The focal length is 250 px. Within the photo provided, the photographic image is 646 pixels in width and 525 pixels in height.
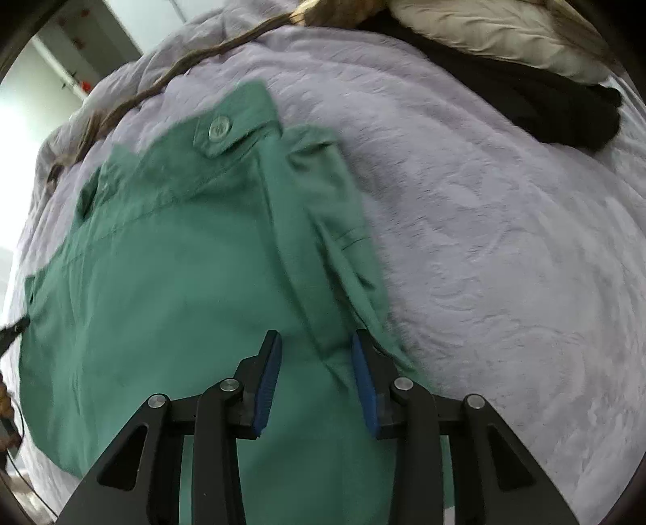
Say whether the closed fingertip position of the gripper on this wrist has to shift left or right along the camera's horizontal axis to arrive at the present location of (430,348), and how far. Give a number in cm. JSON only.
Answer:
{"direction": "right", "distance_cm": 5.2}

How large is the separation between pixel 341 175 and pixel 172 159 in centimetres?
11.6

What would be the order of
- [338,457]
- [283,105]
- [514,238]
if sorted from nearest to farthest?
[338,457] → [514,238] → [283,105]

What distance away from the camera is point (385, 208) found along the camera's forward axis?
13.3 cm

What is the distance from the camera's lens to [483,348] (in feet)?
0.325

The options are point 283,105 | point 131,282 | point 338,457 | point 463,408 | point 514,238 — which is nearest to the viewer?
point 463,408

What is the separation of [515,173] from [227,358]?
219 millimetres

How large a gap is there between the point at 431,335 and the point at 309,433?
0.073 meters

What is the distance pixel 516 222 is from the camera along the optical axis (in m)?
0.115

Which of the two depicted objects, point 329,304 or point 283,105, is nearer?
point 329,304

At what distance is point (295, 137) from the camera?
0.476 feet

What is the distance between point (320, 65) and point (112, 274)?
11.16 inches

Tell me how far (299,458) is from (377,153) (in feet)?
0.590

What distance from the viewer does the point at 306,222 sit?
4.75 inches

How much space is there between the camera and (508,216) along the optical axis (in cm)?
11.7

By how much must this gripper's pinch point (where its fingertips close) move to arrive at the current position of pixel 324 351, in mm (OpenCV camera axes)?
(2, -2, -19)

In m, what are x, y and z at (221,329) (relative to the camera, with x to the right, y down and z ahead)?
(-0.049, 0.027, 0.118)

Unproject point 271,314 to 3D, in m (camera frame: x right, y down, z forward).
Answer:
(-0.022, 0.019, 0.117)

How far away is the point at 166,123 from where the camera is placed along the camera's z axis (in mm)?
220

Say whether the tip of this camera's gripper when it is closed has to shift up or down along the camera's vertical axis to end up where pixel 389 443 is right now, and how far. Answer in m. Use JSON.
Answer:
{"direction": "down", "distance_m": 0.042}

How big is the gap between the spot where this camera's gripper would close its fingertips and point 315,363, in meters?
0.020

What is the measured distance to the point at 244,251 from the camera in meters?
0.128

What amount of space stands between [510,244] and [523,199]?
42 millimetres

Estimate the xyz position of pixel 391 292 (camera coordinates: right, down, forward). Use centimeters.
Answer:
(3.6, 0.8, 11.7)

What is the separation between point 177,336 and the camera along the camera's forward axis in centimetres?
11.9

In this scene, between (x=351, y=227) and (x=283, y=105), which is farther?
(x=283, y=105)

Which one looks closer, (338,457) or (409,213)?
(338,457)
